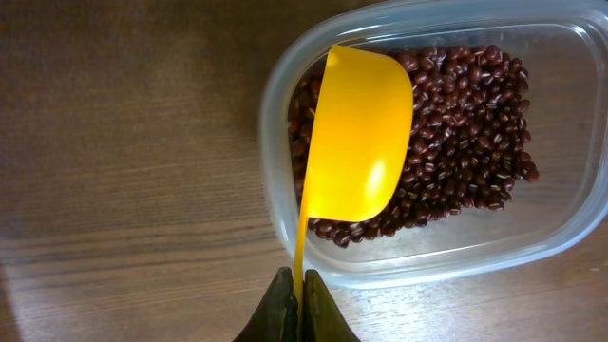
Let me know the depth of pixel (524, 107).
Options: 172 mm | 331 mm | 89 mm | 46 mm
-> 172 mm
Let me know the depth of pixel (73, 44).
Options: 269 mm | 165 mm
-> 165 mm
Let me know the depth of pixel (24, 80).
Options: 167 mm | 294 mm | 517 mm
-> 167 mm
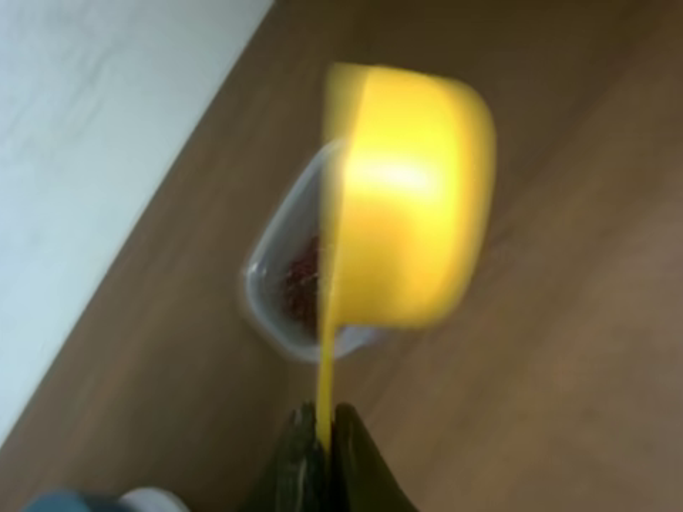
Let me know the depth of pixel (90, 450).
Options: 852 mm | 1409 mm | 515 mm
-> 515 mm
Let me know the depth of pixel (9, 406).
Options: 606 mm | 336 mm
-> 606 mm
Let me know the depth of pixel (64, 381).
Options: 582 mm | 383 mm
-> 582 mm
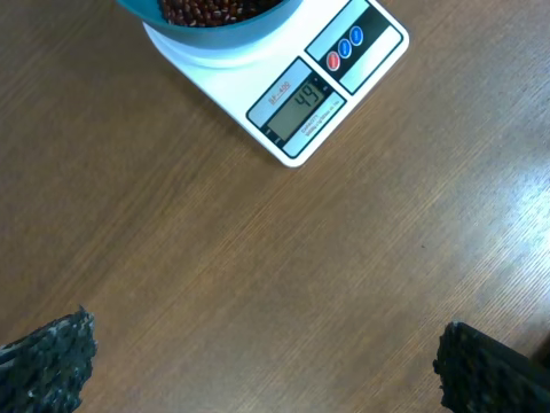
Let me know the depth of pixel (356, 234).
Options: 227 mm | 320 mm
-> 320 mm
Let me know the depth of pixel (528, 184).
Options: 608 mm | 318 mm
-> 318 mm
Let me know the depth of pixel (377, 106).
Options: 62 mm | 187 mm | 326 mm | 108 mm
-> 326 mm
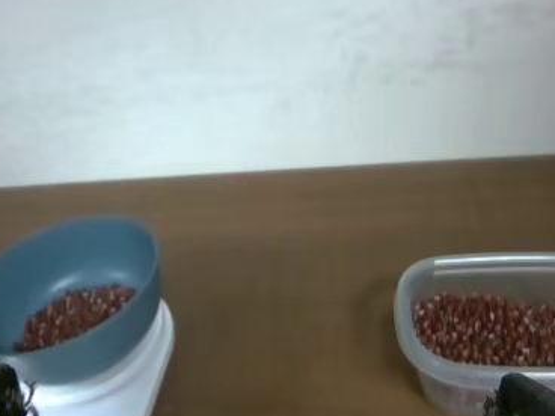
Let me know the depth of pixel (471, 231).
Options: 543 mm | 869 mm | 339 mm
-> 543 mm
Let me know the depth of pixel (68, 36).
Options: 199 mm | 630 mm | 354 mm | 112 mm
-> 630 mm
Let me know the depth of pixel (216, 17).
Options: 597 mm | 302 mm
-> 597 mm
